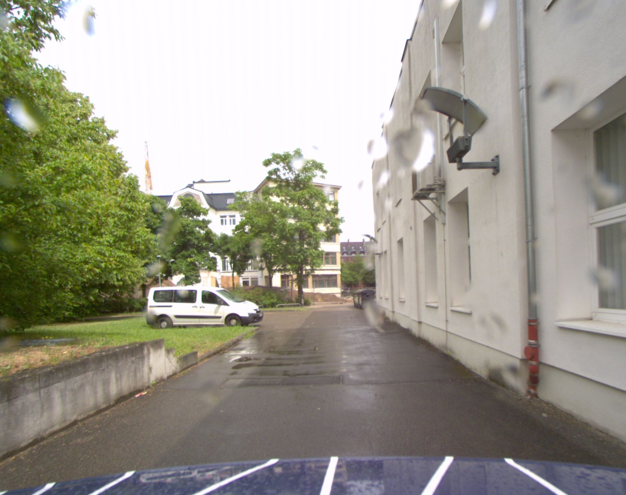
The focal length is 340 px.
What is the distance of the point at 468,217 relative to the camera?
7108mm

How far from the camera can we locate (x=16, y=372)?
4406 mm

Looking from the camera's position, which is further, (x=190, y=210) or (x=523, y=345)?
(x=190, y=210)

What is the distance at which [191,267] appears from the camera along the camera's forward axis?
2941 cm

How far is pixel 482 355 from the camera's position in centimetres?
525

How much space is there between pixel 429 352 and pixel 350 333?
4.78 metres

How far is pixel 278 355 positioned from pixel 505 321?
600cm

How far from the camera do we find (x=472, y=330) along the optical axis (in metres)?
5.71

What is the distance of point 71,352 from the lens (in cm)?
623

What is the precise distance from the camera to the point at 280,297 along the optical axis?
31.1 meters

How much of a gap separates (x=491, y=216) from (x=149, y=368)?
615cm

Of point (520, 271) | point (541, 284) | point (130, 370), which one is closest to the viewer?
point (541, 284)

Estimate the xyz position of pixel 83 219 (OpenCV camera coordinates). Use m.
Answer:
(-4.16, -0.47, 6.59)

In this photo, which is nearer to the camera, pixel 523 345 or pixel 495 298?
pixel 523 345

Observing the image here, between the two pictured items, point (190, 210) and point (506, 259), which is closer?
point (506, 259)

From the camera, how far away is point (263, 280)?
210 ft

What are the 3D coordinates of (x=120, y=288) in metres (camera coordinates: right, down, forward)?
(-11.26, 2.54, 20.68)

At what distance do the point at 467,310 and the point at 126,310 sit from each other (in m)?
28.9

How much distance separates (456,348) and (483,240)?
7.97 feet

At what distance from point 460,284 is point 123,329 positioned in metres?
14.7

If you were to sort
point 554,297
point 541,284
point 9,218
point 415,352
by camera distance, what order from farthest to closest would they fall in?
point 415,352 > point 9,218 > point 541,284 > point 554,297

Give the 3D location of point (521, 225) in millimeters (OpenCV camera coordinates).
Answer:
(2751, -277, 4367)

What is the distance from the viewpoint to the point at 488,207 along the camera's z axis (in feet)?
17.2
